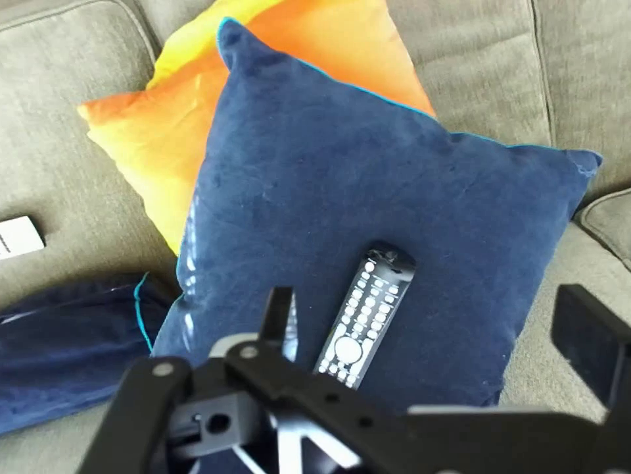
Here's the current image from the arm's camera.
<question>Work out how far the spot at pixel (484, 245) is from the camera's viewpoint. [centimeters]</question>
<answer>The camera is 46.0 centimeters from the spot at pixel (484, 245).</answer>
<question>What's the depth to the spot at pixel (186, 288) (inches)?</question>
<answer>Maybe 20.5 inches.</answer>
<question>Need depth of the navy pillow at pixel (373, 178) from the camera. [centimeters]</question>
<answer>It's roughly 44.4 centimeters from the lens.</answer>
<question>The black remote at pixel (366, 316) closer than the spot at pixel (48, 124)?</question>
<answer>yes</answer>
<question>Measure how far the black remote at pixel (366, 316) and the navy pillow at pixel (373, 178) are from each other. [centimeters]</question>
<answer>Roughly 12.7 centimeters.</answer>
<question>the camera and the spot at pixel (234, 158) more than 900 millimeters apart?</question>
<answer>no</answer>
